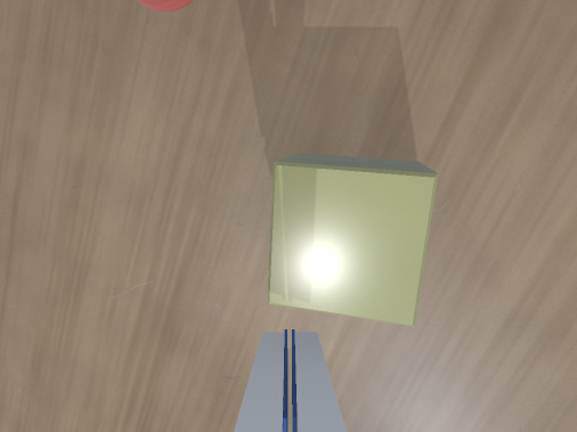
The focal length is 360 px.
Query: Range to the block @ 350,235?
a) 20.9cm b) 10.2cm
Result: b
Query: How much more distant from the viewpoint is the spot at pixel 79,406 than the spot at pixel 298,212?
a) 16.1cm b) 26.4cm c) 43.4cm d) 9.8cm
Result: d
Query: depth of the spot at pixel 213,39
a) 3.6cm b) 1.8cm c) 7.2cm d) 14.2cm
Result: d
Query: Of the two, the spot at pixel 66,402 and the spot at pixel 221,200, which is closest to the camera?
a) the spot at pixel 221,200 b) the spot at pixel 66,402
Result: a
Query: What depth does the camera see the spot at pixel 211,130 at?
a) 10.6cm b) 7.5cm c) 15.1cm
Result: c
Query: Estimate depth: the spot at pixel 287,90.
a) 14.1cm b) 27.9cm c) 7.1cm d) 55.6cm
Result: a
